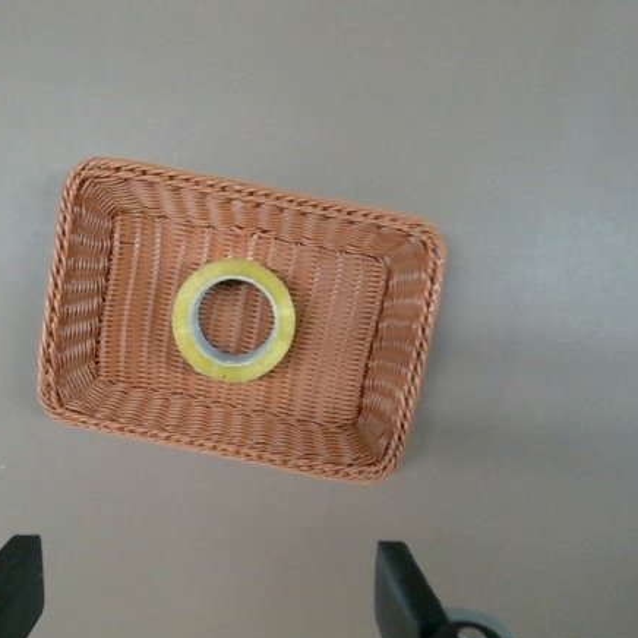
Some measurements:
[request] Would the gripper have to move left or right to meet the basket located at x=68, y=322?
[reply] Left.
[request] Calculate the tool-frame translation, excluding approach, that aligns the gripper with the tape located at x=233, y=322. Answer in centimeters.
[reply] 0.3 cm left and 6.1 cm up.
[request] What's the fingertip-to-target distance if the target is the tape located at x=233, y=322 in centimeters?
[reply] Approximately 41.6 cm.
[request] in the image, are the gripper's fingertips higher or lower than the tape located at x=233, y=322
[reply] Lower.
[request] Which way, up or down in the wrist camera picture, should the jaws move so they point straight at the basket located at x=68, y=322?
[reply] Up.
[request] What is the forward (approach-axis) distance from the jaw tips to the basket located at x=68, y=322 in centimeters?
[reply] Approximately 37.7 cm.
